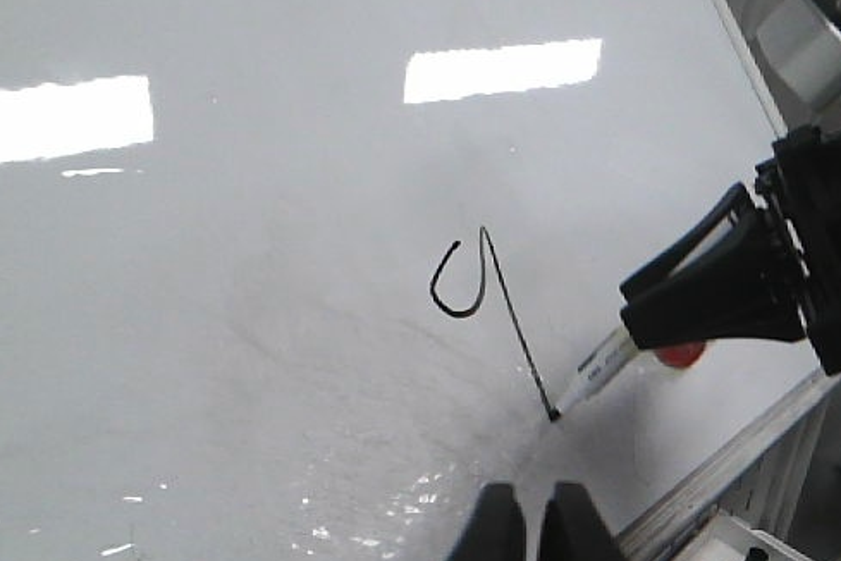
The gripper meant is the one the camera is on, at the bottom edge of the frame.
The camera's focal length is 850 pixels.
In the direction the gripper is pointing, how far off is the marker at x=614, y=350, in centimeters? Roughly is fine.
Looks like 28 centimeters.
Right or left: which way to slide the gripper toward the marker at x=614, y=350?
The marker at x=614, y=350? right.
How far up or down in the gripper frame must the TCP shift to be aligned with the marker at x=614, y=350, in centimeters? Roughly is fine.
Move the gripper 10 centimeters down.
